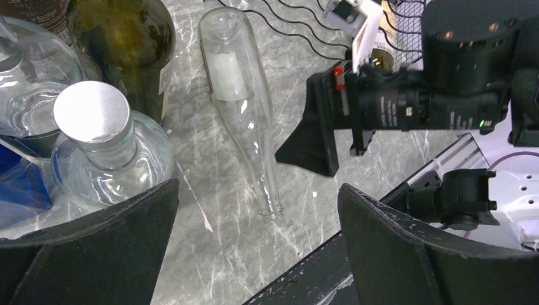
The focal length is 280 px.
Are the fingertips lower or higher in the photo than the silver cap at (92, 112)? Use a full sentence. In the photo, the fingertips appear lower than the silver cap at (92, 112).
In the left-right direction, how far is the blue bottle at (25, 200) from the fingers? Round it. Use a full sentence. The TCP must translate sideways to align with the blue bottle at (25, 200), by 22 centimetres to the left.
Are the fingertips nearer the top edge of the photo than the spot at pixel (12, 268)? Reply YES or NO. YES.
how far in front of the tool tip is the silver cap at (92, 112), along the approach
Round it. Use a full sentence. To be level with the silver cap at (92, 112), the gripper must still advance 2 centimetres.
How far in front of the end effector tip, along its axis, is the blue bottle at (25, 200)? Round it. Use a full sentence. In the gripper's forward direction, the gap from the tips to the blue bottle at (25, 200) measures 4 centimetres.
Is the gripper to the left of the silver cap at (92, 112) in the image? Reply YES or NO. NO.
